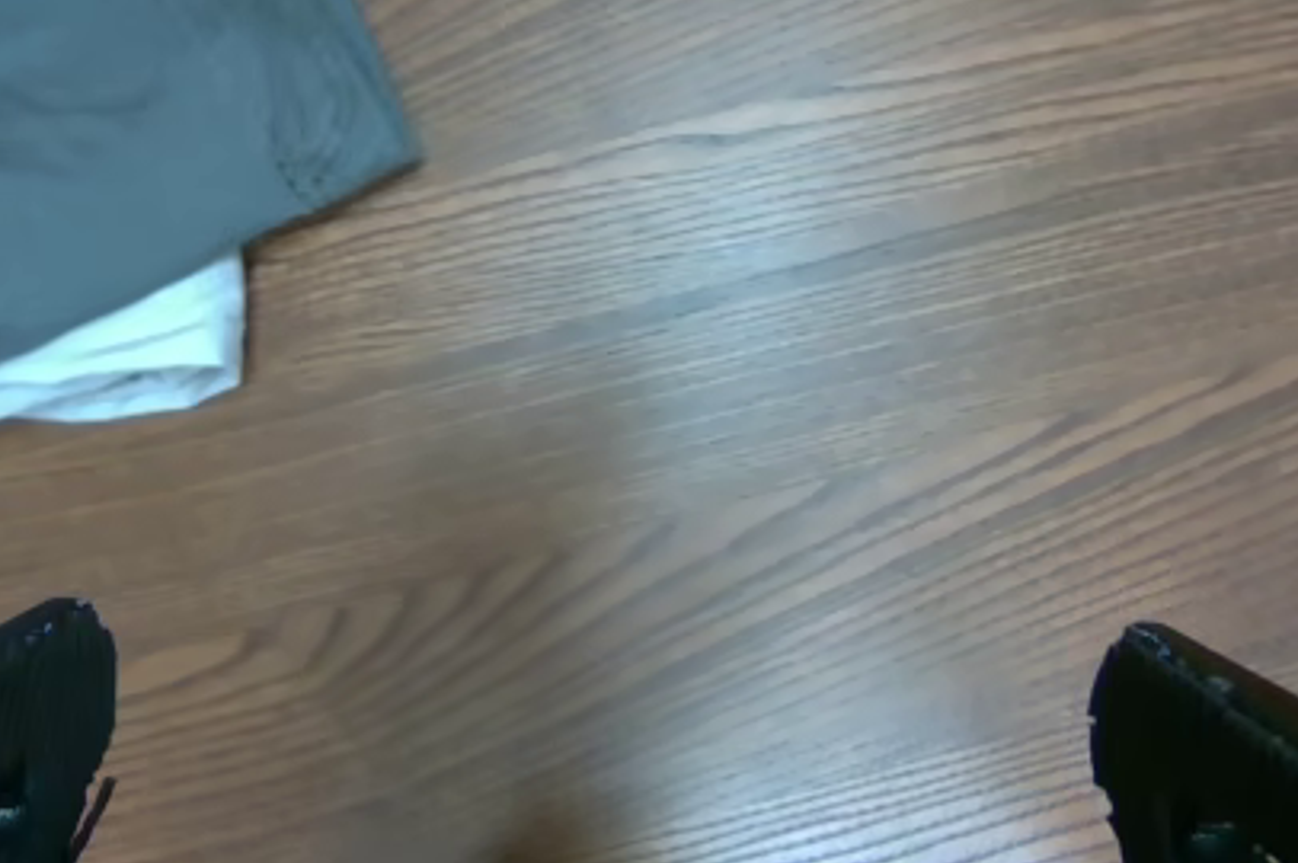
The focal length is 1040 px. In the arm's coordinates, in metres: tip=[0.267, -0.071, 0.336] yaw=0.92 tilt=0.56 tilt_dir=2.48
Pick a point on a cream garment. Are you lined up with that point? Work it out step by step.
Cream garment: pixel (1, 394)
Spot straight below the gripper: (604, 462)
Error right in the image ≈ -0.236 m
Error up in the image ≈ 0.026 m
Image right, in the arm's axes = (cos(yaw), sin(yaw)) = (cos(0.92), sin(0.92)) = (0.606, 0.796)
Image up, in the arm's axes = (-sin(yaw), cos(yaw)) = (-0.796, 0.606)
Move = error right * image right + error up * image up = -0.236 * (0.606, 0.796) + 0.026 * (-0.796, 0.606) = (-0.164, -0.172) m
Goal = tip + move = (0.267, -0.071) + (-0.164, -0.172) = (0.103, -0.243) m
Distance to move = sqrt((-0.164)^2 + (-0.172)^2) = 0.238 m
Lined up (within 0.02 m)? 0.238 >= 0.02, so no
